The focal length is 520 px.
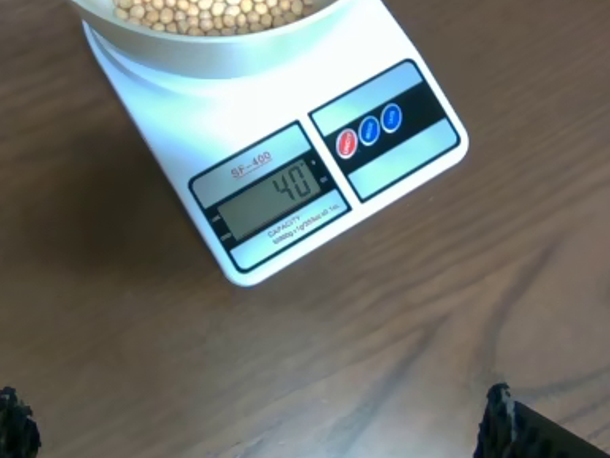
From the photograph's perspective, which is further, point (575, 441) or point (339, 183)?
point (339, 183)

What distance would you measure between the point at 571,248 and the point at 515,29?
5.47 inches

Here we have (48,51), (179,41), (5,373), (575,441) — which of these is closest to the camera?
(575,441)

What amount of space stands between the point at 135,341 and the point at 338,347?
106mm

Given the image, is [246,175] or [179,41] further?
[246,175]

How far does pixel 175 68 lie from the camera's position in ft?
0.74

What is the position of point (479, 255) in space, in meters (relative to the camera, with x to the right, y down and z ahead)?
(0.096, 0.015, 0.296)

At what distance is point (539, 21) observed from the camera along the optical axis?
0.34m

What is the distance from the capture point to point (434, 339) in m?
0.28

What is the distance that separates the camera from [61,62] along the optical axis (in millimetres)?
288

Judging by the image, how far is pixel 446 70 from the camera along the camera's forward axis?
1.048 ft

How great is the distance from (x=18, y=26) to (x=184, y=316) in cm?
19.6

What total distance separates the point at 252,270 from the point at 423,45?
175mm

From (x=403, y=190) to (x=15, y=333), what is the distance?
0.713 feet

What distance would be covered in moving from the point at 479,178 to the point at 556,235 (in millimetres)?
54

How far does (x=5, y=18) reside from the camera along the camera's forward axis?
0.29 meters

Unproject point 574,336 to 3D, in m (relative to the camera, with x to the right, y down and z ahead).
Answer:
(0.147, 0.059, 0.292)

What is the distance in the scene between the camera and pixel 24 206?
0.874 ft

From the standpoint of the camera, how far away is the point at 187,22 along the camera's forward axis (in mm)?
247

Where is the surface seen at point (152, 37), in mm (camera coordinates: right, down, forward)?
(-56, -71, 188)

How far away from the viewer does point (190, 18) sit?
248 mm

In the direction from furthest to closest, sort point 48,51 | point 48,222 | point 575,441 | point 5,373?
1. point 48,51
2. point 48,222
3. point 5,373
4. point 575,441

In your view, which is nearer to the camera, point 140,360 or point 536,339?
point 140,360
